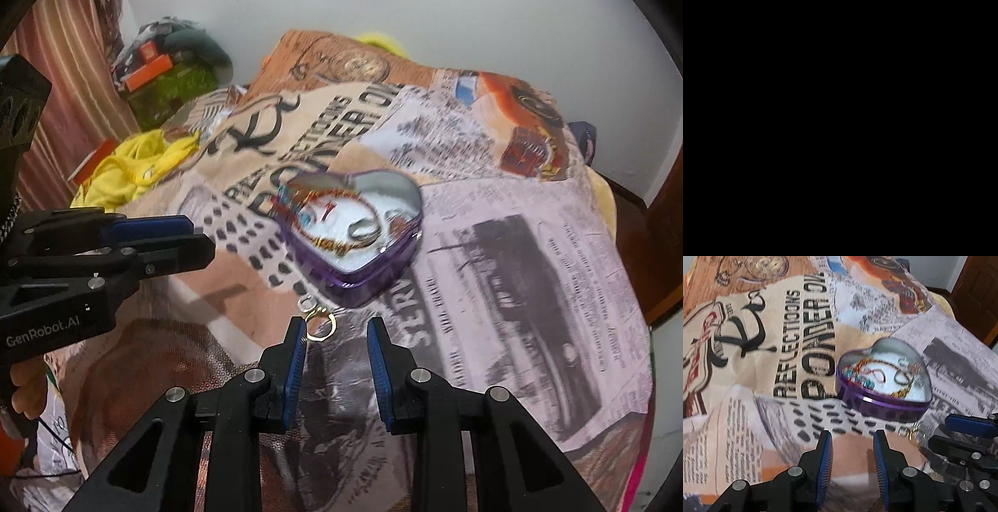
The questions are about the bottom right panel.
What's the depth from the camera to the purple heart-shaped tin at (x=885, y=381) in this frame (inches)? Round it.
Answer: 7 inches.
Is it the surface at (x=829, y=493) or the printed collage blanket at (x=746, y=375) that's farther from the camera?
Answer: the printed collage blanket at (x=746, y=375)
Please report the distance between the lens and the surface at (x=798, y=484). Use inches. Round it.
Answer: That's 3 inches.
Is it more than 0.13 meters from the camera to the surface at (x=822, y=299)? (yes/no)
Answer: Yes
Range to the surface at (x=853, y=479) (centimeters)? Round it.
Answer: I'd estimate 12 centimeters.
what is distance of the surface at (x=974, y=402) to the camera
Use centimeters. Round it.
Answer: Roughly 19 centimeters.
